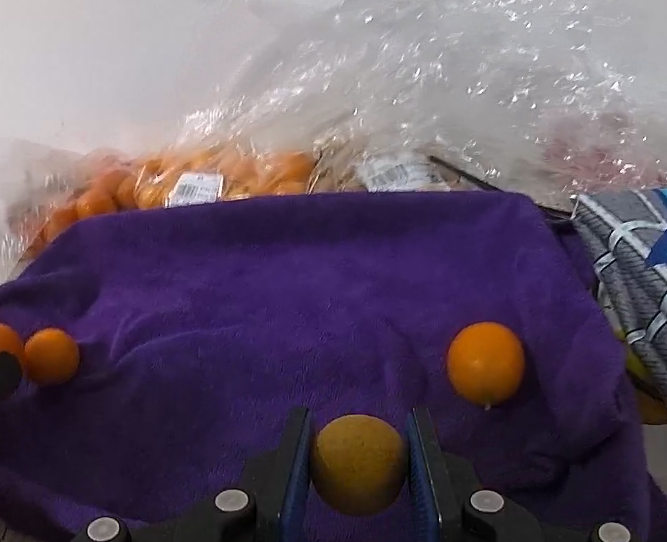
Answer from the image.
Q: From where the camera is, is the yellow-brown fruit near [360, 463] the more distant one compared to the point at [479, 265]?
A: no
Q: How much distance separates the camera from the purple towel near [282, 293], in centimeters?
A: 23.7 cm
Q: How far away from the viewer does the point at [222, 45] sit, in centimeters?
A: 35.2 cm
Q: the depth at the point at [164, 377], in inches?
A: 7.6 in
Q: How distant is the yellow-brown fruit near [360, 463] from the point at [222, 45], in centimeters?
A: 38.2 cm
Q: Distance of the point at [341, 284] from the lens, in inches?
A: 9.3 in
